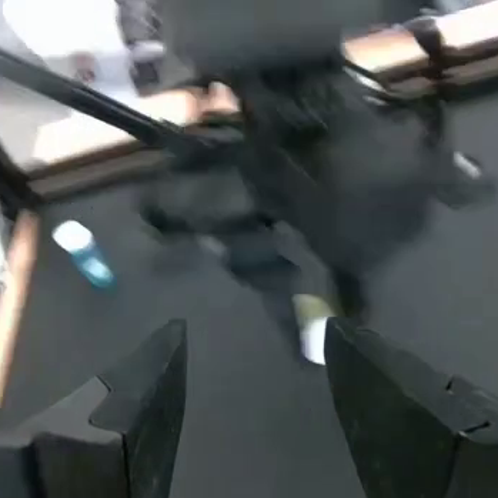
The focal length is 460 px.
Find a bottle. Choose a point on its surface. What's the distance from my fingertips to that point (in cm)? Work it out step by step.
Where the fingertips would meet: pixel (255, 335), depth ≈ 10.9 cm
Bottle: pixel (73, 237), depth ≈ 41.3 cm
Ahead = object depth - fingertip depth = 41.3 - 10.9 = 30.4 cm
Right of the fingertips ≈ -13.3 cm
Down from the fingertips ≈ -3.5 cm
Straight-line distance = sqrt(ahead^2 + right^2 + down^2) = sqrt(30.4^2 + (-13.3)^2 + (-3.5)^2) = 33.4 cm
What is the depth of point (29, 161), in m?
0.60
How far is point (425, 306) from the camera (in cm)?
35.3
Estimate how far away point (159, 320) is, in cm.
40.7
